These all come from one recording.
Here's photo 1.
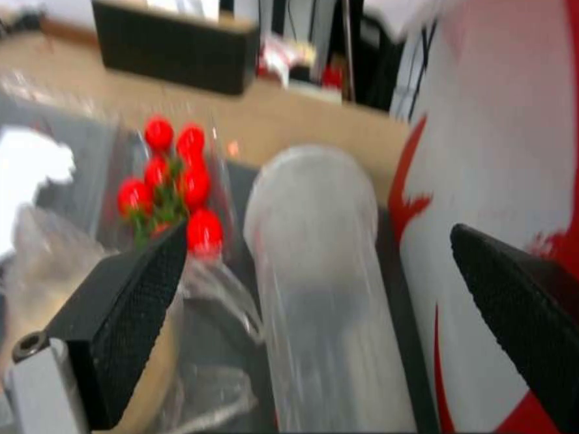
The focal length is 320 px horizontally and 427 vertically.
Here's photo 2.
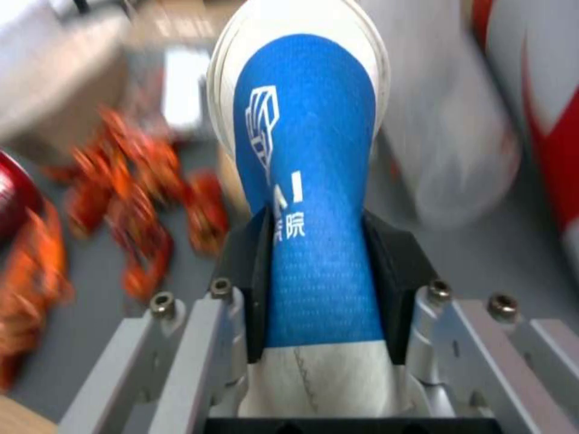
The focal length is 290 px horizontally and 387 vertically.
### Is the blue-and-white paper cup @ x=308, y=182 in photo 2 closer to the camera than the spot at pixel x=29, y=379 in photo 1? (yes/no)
No

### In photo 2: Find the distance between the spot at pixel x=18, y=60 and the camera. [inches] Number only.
14.5

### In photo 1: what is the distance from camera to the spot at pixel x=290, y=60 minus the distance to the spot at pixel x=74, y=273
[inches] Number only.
33.6

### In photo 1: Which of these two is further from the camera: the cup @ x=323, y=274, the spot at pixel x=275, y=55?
spot at pixel x=275, y=55

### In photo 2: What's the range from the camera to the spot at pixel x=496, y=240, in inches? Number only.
7.2

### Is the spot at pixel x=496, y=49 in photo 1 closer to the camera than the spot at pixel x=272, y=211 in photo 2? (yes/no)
No

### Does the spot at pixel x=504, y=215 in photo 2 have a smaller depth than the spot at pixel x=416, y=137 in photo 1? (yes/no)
Yes

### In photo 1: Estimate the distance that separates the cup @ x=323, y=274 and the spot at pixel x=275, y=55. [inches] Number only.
36.6

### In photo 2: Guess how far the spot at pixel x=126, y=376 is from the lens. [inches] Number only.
2.5

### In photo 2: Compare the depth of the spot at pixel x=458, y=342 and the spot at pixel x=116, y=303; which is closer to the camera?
spot at pixel x=458, y=342

